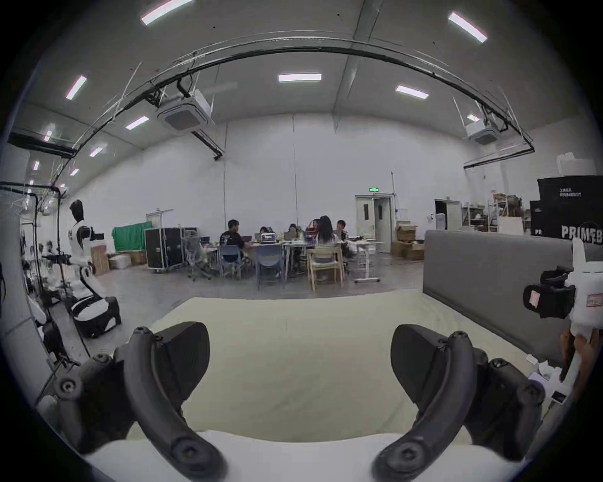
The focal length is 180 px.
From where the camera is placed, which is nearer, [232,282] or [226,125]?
[232,282]

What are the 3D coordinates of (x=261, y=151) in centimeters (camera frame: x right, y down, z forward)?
(-143.9, -319.3, 569.6)

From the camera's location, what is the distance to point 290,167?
575.8 centimetres

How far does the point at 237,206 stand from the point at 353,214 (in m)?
4.000

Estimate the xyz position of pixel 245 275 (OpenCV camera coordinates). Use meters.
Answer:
(-1.343, 0.791, 4.096)

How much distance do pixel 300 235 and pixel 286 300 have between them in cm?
315.4

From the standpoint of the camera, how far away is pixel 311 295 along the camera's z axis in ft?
8.982

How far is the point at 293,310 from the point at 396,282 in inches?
104.74

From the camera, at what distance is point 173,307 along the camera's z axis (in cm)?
212.7

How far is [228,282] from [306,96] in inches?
235.87

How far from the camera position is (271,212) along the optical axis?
5.865 meters

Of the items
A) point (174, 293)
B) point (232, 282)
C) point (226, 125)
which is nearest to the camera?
point (174, 293)

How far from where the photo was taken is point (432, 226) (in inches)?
238.83

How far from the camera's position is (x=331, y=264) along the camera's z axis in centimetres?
297.6

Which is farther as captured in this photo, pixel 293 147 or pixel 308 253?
pixel 293 147

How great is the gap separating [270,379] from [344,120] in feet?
24.312

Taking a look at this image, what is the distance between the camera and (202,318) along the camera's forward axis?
3.302 feet

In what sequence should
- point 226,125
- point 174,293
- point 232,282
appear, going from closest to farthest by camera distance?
point 174,293 < point 232,282 < point 226,125

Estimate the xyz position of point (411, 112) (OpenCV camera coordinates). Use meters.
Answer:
(4.285, -5.070, 4.865)

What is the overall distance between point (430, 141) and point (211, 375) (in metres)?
9.407

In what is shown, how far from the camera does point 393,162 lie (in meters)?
5.800

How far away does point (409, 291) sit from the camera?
1291mm

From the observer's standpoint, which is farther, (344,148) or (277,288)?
(344,148)
